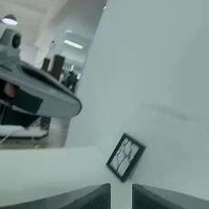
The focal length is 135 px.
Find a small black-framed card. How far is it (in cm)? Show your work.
Position in the image: (125, 157)
Endpoints: (114, 173), (135, 139)
Span in the image = sqrt((135 - 114)^2 + (173 - 139)^2) = 40 px
Physical span ≈ 14.7 cm
Depth = focal length * physical span / span in the image = 135 * 14.7 / 40 = 49.6 cm
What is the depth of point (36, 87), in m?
0.119
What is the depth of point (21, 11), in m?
3.075
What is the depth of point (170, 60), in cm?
40.6
